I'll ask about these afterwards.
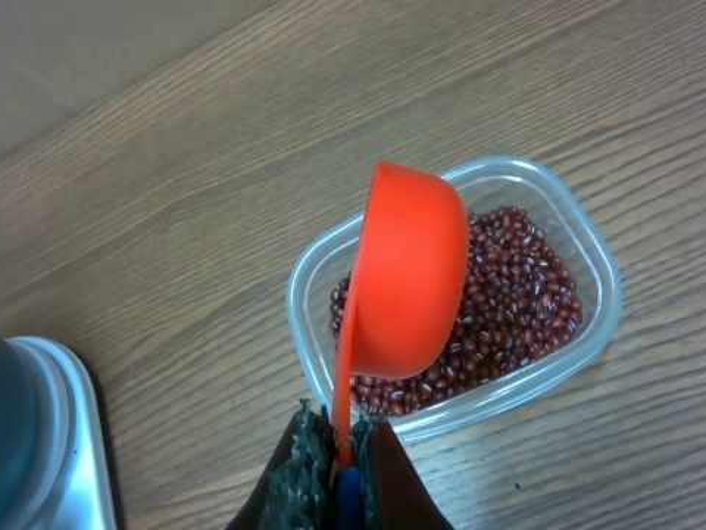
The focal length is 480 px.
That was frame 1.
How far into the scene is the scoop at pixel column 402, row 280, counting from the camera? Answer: about 0.106 m
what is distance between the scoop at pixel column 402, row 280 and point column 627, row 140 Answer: about 0.276 m
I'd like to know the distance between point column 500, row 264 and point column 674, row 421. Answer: about 0.125 m
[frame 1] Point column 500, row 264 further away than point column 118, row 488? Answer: nope
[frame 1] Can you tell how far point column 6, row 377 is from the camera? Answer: about 0.294 m
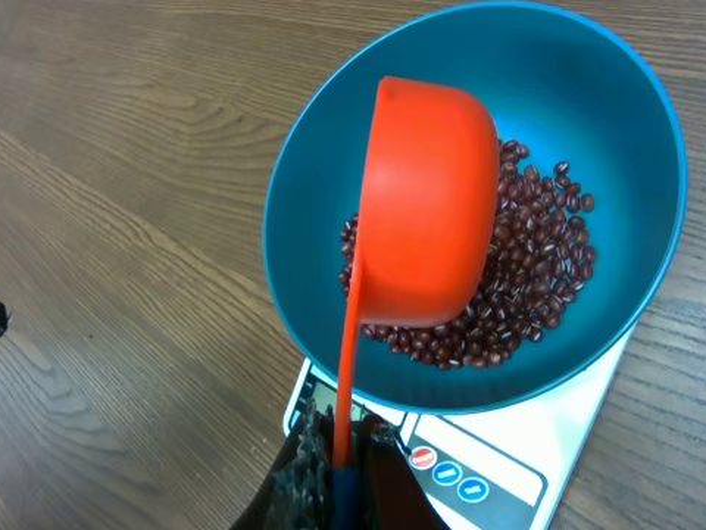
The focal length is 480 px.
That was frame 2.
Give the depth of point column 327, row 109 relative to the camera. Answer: about 0.232 m
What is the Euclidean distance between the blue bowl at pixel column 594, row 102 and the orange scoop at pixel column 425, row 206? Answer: about 0.133 m
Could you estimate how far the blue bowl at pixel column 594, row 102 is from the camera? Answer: about 0.194 m
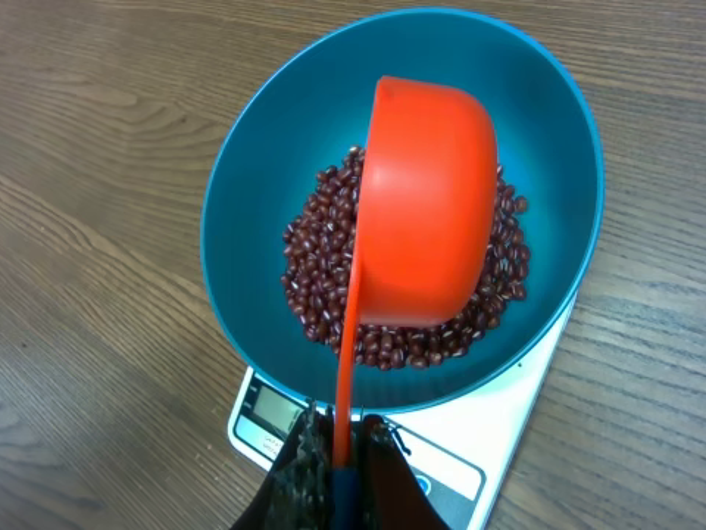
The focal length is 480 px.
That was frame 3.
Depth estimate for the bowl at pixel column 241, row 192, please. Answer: about 0.237 m
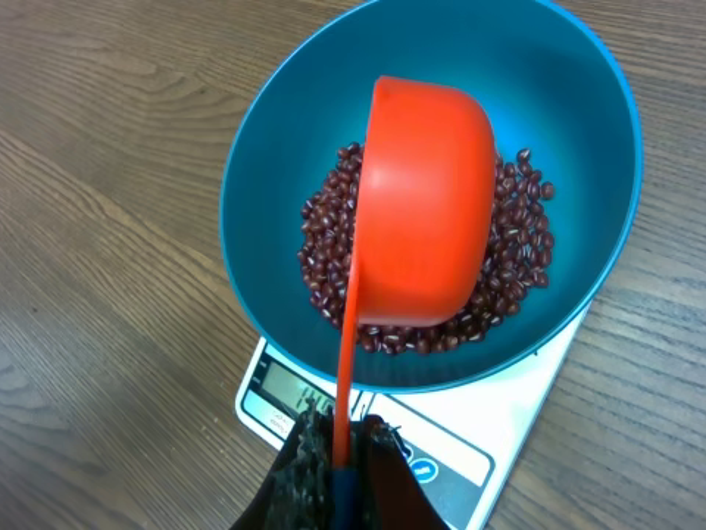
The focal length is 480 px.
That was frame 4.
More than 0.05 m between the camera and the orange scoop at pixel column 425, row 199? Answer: yep
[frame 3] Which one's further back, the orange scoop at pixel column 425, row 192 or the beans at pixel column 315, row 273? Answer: the beans
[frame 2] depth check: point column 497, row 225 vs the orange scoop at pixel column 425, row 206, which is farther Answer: point column 497, row 225
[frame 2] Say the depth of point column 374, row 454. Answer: about 0.073 m
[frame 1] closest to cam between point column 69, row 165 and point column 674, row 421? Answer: point column 674, row 421
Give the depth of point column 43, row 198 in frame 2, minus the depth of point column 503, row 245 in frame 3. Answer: 0.310 m
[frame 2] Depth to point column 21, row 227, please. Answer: about 0.538 m
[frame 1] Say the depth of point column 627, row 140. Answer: about 0.308 m
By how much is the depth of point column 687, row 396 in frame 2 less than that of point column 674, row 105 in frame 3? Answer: 0.033 m
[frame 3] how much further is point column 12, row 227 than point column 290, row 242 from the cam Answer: about 0.197 m
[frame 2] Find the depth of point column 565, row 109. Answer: about 0.214 m
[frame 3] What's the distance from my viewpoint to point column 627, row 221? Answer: about 0.244 m
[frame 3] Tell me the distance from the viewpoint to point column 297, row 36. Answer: about 0.368 m
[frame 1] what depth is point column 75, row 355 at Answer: about 0.379 m
